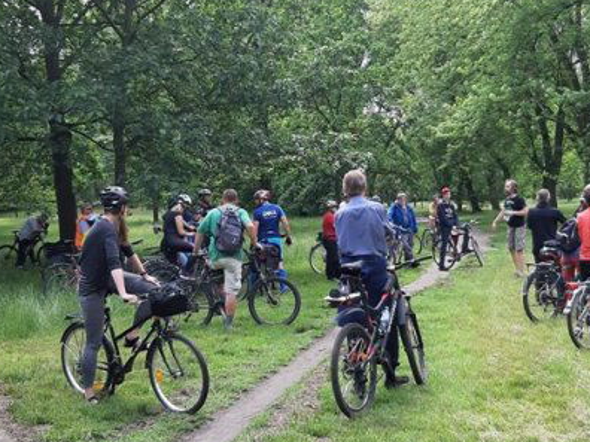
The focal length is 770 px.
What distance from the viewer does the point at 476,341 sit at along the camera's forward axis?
8828 mm

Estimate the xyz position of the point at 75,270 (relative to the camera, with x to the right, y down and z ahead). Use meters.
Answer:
(-3.92, 0.89, 13.90)

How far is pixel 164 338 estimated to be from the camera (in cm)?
653

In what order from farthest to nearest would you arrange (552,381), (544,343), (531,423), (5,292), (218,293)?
(5,292) → (218,293) → (544,343) → (552,381) → (531,423)

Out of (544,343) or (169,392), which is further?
(544,343)

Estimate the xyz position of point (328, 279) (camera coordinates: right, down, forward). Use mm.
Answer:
(681, 1170, 15366)

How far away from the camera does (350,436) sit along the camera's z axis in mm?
5561

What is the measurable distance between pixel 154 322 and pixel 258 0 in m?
12.4

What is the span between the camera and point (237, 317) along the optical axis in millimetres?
10997

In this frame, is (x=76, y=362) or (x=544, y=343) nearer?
(x=76, y=362)

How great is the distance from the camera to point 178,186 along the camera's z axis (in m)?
14.8

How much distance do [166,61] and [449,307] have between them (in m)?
7.46

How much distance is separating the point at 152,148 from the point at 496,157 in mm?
22096

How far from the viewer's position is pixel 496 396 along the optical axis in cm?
658

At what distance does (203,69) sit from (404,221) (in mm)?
5606

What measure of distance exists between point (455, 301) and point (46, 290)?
6.93 m

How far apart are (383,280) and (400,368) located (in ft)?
5.48

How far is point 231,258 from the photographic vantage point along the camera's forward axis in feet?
32.8

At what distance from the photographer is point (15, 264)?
19.2m

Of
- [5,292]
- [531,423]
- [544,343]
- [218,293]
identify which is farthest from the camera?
[5,292]

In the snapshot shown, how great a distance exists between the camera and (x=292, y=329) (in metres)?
10.1

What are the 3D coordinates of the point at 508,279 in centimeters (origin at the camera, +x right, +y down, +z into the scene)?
(409, 111, 1446)
